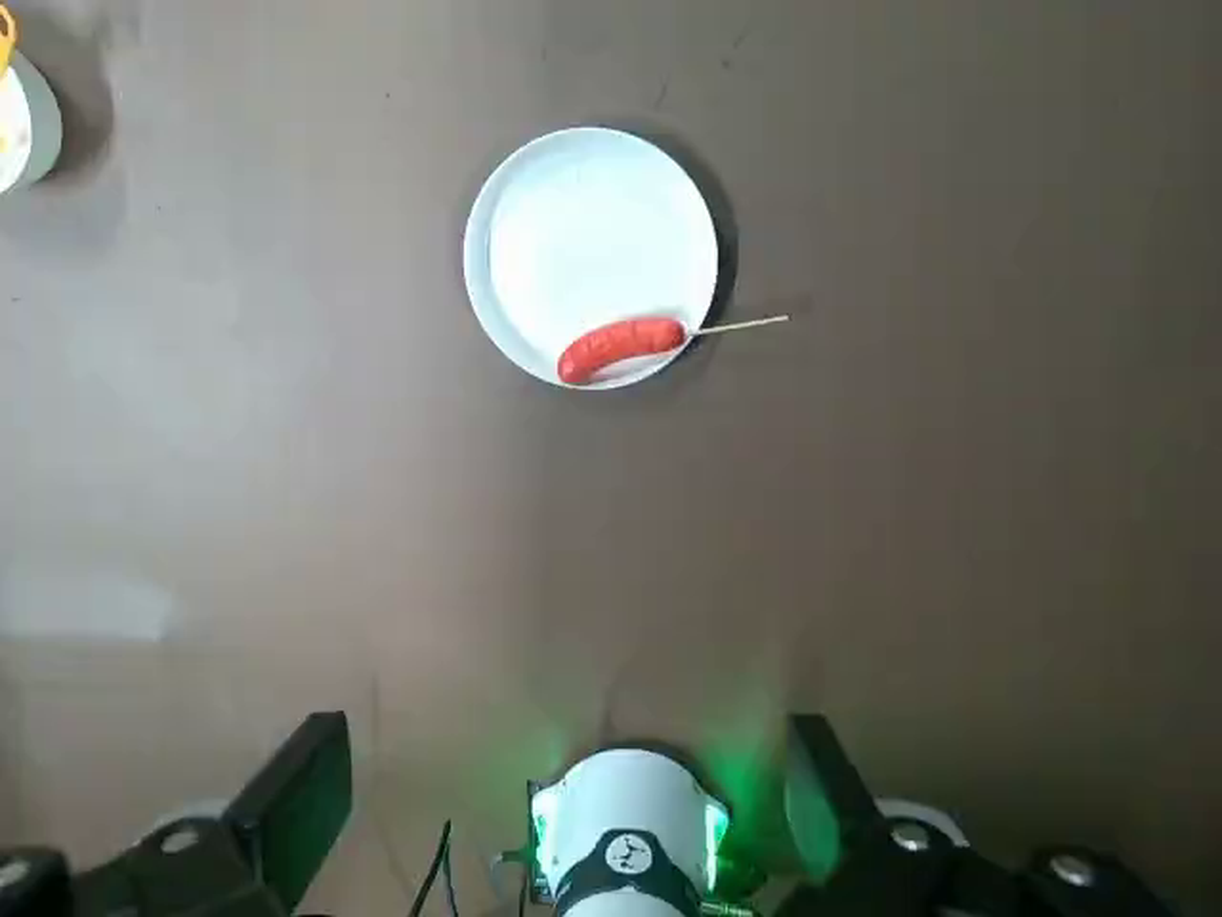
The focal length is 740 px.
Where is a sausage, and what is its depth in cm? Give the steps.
Pixel: (631, 339)
Opposite edges: (558, 368), (678, 322)
Size in the image = √((678 - 558)² + (368 - 322)²) = 129 px
Physical size ≈ 9.4 cm
Depth = focal length × physical size / size in the image = 740 × 9.4 / 129 = 53.9 cm
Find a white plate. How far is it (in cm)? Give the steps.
Pixel: (592, 234)
Opposite edges: (470, 295), (702, 197)
Size in the image = √((702 - 470)² + (295 - 197)²) = 252 px
Physical size ≈ 18.3 cm
Depth = focal length × physical size / size in the image = 740 × 18.3 / 252 = 53.7 cm
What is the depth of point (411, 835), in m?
0.74
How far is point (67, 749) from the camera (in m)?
0.72
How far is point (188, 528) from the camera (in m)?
0.64
